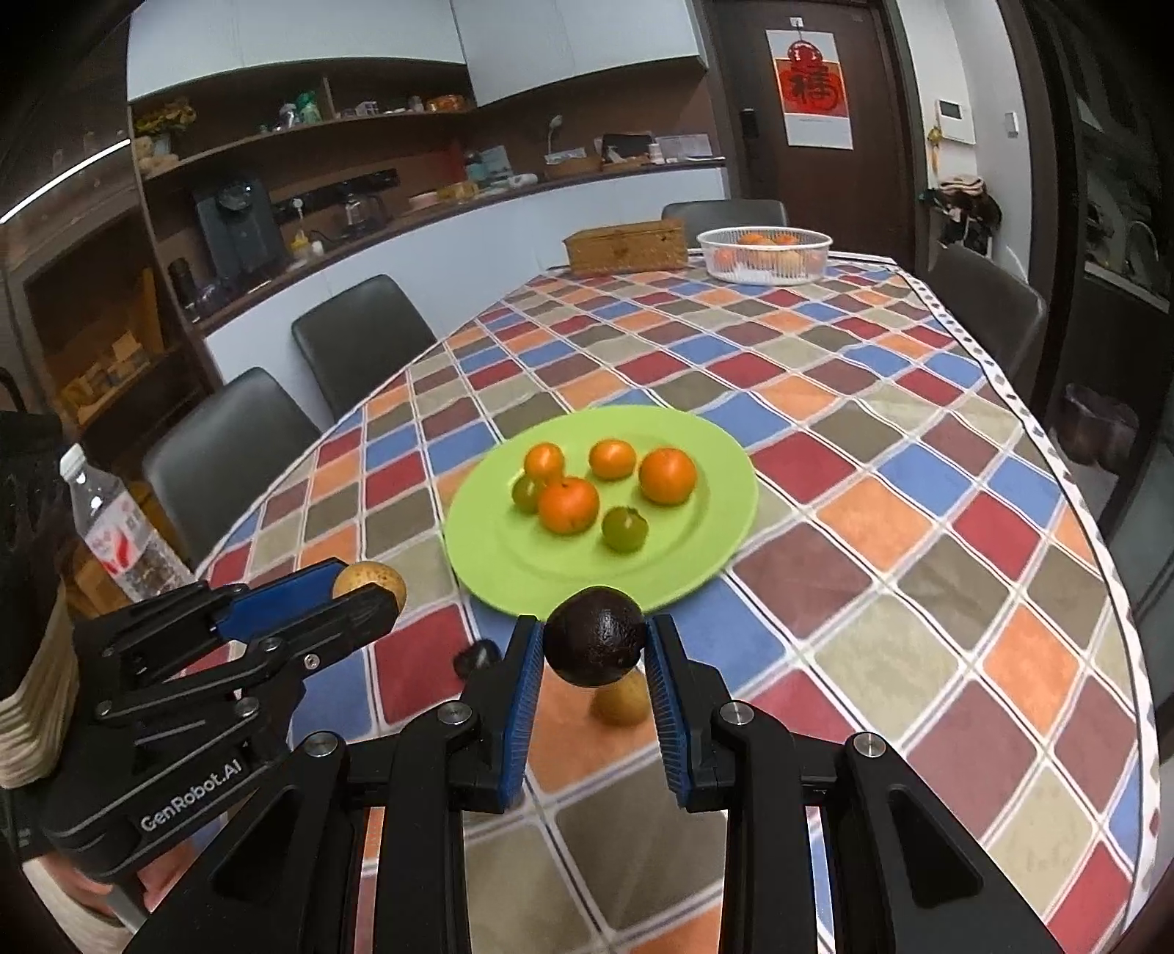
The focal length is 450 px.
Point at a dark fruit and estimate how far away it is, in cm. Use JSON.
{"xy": [593, 637], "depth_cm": 11.2}
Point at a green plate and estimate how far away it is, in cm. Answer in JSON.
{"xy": [515, 564], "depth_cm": 28.6}
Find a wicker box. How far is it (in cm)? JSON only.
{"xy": [642, 246], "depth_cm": 82.3}
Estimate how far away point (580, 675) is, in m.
0.112
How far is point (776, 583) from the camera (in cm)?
24.8
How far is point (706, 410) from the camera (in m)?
0.400
